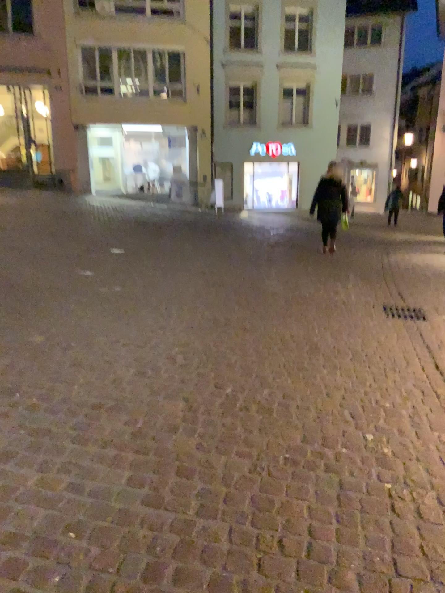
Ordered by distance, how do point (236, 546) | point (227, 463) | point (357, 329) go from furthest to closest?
point (357, 329) → point (227, 463) → point (236, 546)

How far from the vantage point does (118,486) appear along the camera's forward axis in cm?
199

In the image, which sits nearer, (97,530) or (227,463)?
(97,530)

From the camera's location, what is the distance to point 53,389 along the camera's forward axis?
2.78 meters

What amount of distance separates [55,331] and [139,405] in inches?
52.9

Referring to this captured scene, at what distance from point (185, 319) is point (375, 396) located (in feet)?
5.75

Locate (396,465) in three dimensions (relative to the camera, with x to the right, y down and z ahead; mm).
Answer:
(789, 793, 2232)

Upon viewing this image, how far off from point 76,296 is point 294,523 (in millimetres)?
3331

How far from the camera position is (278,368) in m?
3.27

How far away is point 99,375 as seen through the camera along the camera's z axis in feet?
9.81

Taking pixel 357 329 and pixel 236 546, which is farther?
pixel 357 329

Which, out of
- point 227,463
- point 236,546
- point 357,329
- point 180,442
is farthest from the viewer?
point 357,329

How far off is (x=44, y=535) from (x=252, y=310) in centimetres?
303

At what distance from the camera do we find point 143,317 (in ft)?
13.6

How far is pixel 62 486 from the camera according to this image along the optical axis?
196 cm

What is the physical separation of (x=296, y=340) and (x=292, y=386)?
32.9 inches

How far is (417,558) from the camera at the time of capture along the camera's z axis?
1718 millimetres

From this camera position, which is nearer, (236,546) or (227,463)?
(236,546)

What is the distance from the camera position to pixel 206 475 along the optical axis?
6.89ft

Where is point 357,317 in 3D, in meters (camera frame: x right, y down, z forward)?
(1.22, 0.25, 4.46)

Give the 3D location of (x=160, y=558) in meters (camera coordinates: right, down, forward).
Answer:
(-0.20, 0.89, 1.63)

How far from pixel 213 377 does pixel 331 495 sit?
121cm

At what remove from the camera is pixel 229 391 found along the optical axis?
2.89 metres
